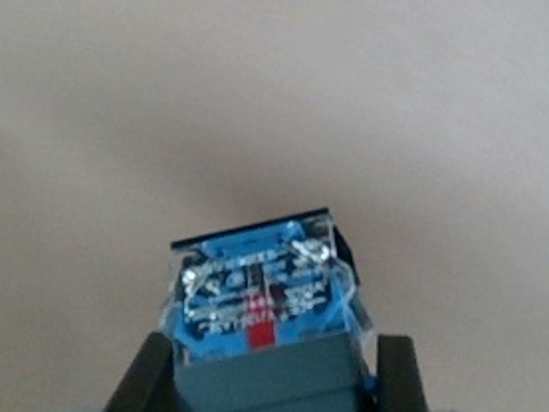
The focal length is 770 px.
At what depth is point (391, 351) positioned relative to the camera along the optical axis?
15.2cm

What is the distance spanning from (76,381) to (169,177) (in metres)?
0.114

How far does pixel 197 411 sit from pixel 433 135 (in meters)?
0.242

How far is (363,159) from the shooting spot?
0.363m

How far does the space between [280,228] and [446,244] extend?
0.729ft

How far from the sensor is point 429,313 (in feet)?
1.208

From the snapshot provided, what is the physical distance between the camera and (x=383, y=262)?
368 mm

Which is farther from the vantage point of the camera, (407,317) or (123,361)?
(123,361)

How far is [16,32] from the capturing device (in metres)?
0.387

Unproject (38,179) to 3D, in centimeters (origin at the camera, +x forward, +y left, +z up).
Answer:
(39.5, 11.8, 1.4)

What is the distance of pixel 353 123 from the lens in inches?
14.24

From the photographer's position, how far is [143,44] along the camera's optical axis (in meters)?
0.376

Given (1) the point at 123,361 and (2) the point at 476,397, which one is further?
(1) the point at 123,361

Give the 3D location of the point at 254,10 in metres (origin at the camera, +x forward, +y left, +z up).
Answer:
(0.363, 0.010, 0.094)

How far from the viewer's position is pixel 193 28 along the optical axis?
1.214ft

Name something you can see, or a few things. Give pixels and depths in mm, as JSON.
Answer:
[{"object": "button", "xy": [262, 308], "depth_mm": 144}]

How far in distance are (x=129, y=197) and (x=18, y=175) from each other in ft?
0.194
